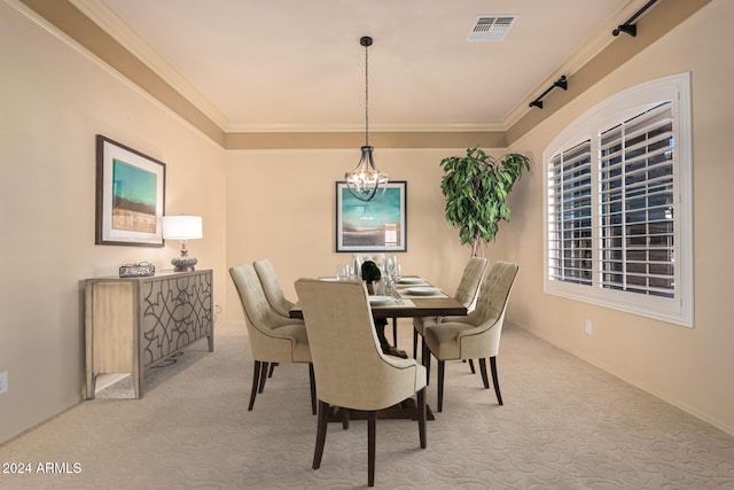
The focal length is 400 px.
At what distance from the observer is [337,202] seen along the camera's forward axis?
19.0 ft

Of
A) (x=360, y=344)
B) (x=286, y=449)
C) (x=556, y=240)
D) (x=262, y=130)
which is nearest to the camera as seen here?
(x=360, y=344)

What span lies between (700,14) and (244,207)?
5.19m

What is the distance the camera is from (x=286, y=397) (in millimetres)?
2938

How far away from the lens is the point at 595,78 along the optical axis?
3615mm

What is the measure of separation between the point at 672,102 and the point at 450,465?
2796mm

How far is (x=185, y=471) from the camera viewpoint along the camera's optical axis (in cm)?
197

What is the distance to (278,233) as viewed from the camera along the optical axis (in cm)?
583

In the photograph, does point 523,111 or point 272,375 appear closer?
point 272,375

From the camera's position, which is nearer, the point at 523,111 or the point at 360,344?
the point at 360,344

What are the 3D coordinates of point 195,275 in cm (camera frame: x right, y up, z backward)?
(-168, -30, -388)

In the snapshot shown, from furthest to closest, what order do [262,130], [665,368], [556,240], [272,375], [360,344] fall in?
[262,130] → [556,240] → [272,375] → [665,368] → [360,344]

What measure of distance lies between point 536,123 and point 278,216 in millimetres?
3686

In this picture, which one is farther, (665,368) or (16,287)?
(665,368)

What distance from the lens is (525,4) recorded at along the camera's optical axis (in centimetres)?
299

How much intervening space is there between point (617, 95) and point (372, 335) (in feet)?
9.97

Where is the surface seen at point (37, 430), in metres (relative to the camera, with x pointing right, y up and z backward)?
(-2.00, -1.12, -2.39)

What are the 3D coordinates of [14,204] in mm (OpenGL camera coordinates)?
(-2064, 235, -2312)

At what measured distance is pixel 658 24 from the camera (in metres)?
2.85

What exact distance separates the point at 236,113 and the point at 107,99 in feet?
7.59

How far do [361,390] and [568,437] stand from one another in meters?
1.32

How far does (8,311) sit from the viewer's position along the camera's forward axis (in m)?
2.29

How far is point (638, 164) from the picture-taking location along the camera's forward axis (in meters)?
3.11
